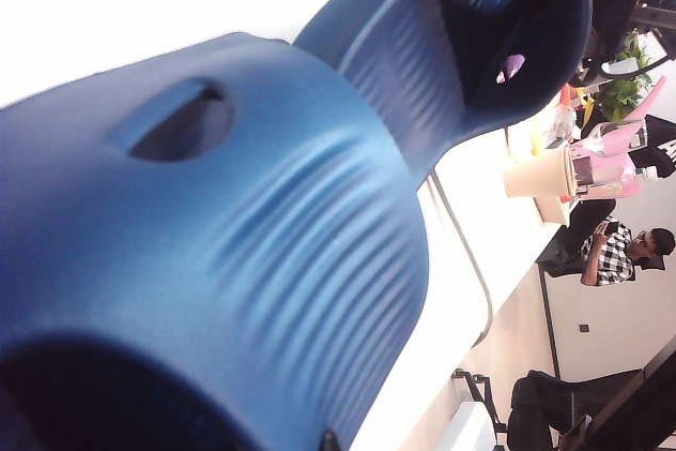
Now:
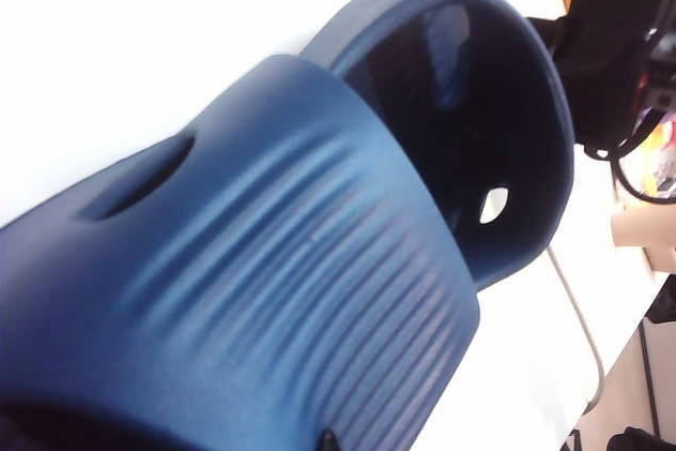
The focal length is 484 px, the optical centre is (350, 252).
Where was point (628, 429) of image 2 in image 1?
[531, 372]
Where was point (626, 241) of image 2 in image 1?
[517, 191]
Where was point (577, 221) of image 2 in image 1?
[471, 171]
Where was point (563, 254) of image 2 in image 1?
[457, 200]
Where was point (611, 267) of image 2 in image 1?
[503, 216]
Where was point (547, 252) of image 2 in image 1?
[441, 197]
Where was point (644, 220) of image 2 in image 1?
[533, 171]
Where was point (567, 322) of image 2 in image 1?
[460, 262]
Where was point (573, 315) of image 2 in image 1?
[467, 256]
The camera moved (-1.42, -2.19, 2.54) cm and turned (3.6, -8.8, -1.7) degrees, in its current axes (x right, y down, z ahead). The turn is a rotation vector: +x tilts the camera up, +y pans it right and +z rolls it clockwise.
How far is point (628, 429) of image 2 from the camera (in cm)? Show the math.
Match in image 1: (531, 372)
Lens distortion: small
Without the rotation = (531, 372) rotated by (-3.6, 8.8, 1.7) degrees = (622, 422)
Shift in y = 422 - 429 = -7 px, too small to triangulate
Depth by eye ≈ 243.4 cm
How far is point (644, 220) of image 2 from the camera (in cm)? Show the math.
Match in image 1: (533, 171)
Lens distortion: small
Without the rotation = (533, 171) rotated by (-3.6, 8.8, 1.7) degrees = (624, 204)
Shift in x = 624 - 644 = -20 px
Pixels from centre = 624 - 350 = 274 px
Depth = (focal length * move right - pixels from centre * move ahead) / shift = (484 * (-1.42) - 274 * 2.54) / (-20) = (-687.28 - 695.96) / (-20) = -1383.24 / (-20) = 69.2 cm
